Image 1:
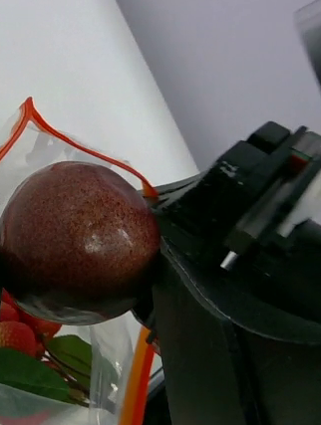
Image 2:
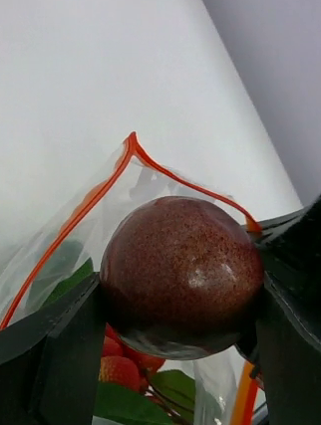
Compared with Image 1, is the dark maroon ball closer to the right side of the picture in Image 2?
Yes.
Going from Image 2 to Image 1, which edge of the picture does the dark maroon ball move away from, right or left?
Right.
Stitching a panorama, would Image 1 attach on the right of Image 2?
Yes.
